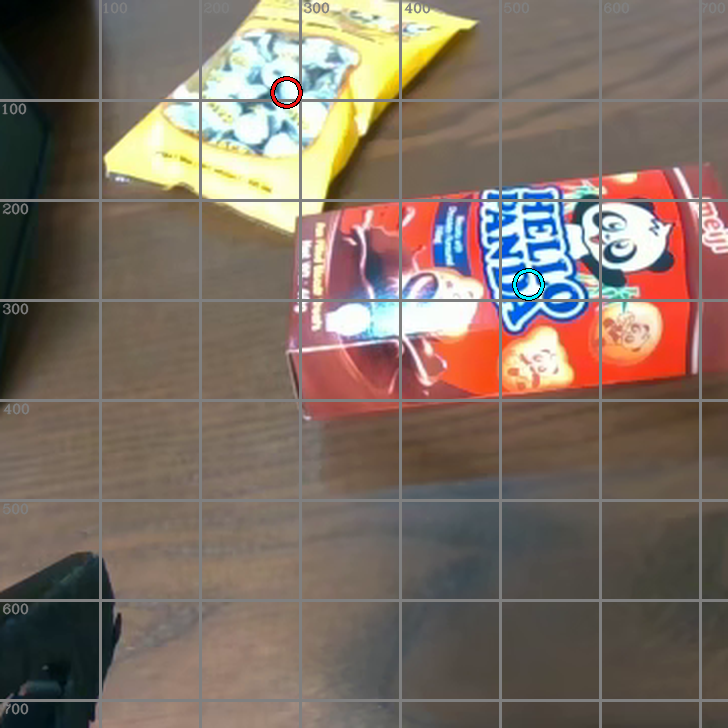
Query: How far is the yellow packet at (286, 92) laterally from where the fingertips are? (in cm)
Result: left: 6.1
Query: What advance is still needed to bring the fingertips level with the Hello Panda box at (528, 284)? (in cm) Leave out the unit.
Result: 11.4
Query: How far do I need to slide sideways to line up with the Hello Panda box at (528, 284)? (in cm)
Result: right: 3.1
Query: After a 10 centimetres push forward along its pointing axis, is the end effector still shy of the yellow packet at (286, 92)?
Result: Yes.
